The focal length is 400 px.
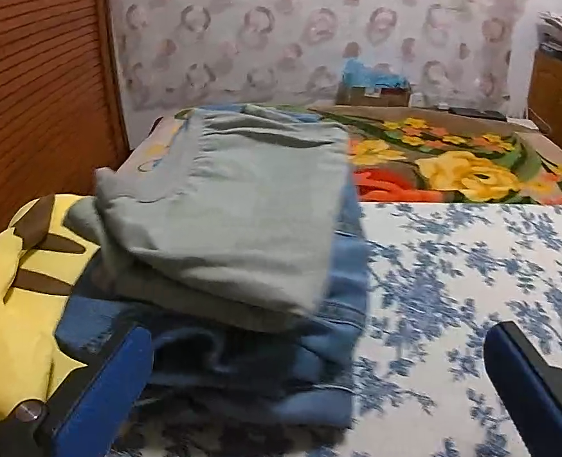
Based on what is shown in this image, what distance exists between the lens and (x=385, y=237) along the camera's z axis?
0.364 metres

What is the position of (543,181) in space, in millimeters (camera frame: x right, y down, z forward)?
(778, -136, 996)

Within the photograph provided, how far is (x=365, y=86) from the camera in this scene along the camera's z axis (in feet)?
6.116

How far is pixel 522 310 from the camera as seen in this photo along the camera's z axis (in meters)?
0.280

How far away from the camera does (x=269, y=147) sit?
0.302 m

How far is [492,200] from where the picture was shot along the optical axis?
3.000ft

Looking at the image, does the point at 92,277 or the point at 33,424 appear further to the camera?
the point at 92,277

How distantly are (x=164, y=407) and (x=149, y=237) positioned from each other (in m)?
0.096

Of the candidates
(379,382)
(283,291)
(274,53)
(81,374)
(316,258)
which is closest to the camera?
(81,374)

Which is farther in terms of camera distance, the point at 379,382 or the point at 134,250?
the point at 379,382

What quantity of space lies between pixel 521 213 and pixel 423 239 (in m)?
0.142

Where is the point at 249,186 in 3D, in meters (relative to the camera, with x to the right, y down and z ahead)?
(-0.019, -0.026, 0.243)

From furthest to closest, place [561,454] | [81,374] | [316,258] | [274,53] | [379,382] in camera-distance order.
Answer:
[274,53], [379,382], [316,258], [81,374], [561,454]

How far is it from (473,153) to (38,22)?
126.7 centimetres

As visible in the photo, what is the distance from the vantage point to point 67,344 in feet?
0.553

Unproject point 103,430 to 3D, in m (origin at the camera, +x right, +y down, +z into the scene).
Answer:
(-0.043, 0.047, 0.079)

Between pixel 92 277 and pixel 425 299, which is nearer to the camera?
pixel 92 277

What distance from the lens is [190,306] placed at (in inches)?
7.00

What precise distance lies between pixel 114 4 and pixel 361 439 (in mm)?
2250

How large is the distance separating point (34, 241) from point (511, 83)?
2.387m

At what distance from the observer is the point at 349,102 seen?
6.002 ft

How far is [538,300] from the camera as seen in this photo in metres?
0.286

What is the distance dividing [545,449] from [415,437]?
163 millimetres
